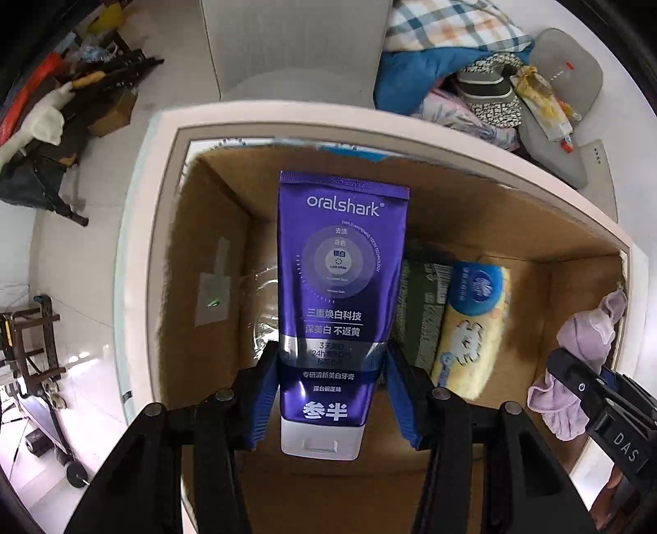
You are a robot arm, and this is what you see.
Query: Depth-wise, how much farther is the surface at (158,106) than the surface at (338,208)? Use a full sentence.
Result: The difference in camera distance, the surface at (158,106) minus the surface at (338,208), is 752 mm.
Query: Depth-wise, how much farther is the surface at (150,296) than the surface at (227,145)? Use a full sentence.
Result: The difference in camera distance, the surface at (150,296) minus the surface at (227,145), is 106 mm.
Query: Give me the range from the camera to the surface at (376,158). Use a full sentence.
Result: The surface at (376,158) is at a depth of 93 mm.
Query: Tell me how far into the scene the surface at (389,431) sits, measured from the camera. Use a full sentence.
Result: In camera coordinates, the surface at (389,431) has a depth of 202 mm.
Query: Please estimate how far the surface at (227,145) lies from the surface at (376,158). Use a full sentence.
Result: The direct distance between the surface at (227,145) and the surface at (376,158) works out to 63 mm.
